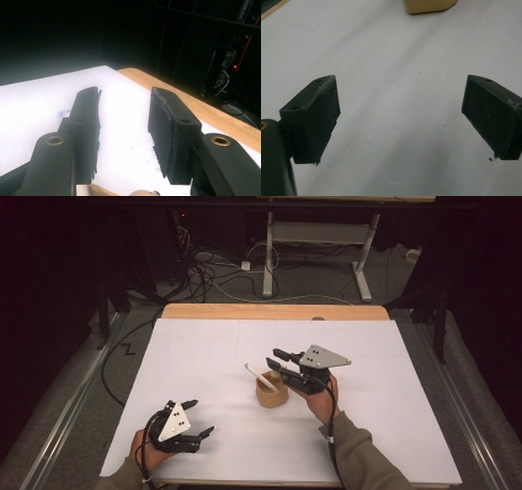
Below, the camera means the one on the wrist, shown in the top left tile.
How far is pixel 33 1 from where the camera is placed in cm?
79.8

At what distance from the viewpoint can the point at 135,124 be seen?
0.360 meters

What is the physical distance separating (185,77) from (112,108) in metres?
1.251

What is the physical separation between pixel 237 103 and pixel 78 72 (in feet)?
5.688

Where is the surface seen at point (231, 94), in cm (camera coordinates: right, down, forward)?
(83.1, -2.9, 192.8)

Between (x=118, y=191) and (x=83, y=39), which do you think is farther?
(x=83, y=39)

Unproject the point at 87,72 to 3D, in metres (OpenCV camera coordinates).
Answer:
(-0.103, -0.059, 0.519)

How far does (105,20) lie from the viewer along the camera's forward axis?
113.3 centimetres

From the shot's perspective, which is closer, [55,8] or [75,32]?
[55,8]

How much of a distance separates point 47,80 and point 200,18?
0.914m

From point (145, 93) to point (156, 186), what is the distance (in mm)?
234

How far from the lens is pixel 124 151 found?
0.303m

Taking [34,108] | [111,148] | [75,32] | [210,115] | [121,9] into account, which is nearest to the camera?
[111,148]

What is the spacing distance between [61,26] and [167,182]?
2.813 ft

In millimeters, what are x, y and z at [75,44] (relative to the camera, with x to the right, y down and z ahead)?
(-260, -255, 1035)

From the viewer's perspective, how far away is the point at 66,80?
47.5 cm

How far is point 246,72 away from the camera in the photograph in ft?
5.965

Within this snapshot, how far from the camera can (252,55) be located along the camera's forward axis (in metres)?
1.757

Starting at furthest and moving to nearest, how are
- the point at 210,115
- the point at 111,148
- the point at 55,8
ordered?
1. the point at 55,8
2. the point at 210,115
3. the point at 111,148

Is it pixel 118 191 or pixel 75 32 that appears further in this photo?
pixel 75 32

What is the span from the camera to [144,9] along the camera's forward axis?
1332mm

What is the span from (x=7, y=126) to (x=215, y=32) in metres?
1.399

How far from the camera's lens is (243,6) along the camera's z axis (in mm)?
1719
